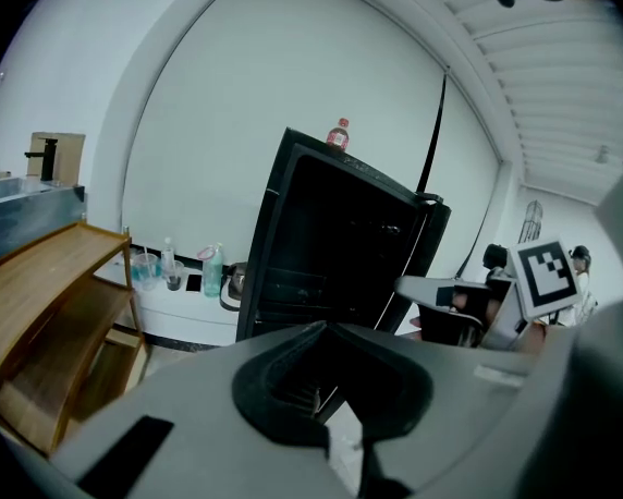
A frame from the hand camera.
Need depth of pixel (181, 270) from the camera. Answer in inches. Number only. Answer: 27.6
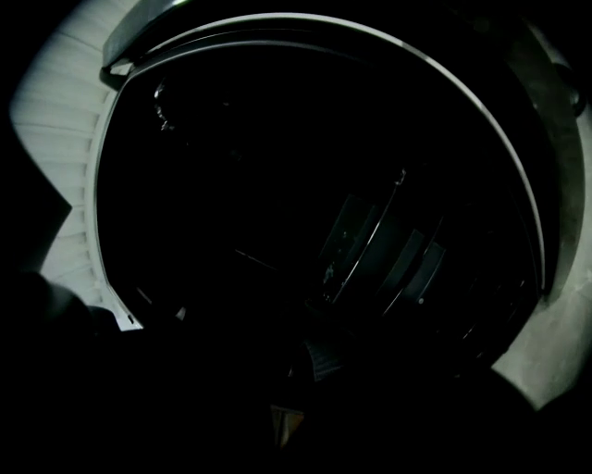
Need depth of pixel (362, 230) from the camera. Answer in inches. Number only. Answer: 14.1
